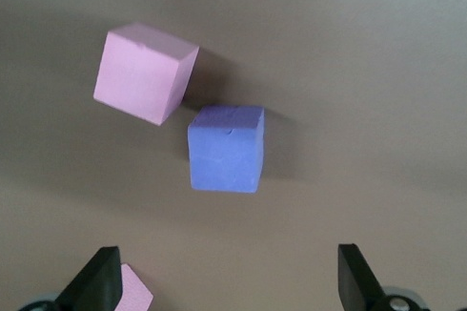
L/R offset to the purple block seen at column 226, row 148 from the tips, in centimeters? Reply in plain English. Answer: Roughly 1.1 centimetres left for the purple block seen at column 226, row 148.
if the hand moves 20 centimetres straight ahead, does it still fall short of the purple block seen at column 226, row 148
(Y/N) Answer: N
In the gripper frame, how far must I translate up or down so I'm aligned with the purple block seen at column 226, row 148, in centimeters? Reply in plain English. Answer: That's 1.6 centimetres up, gripper frame.
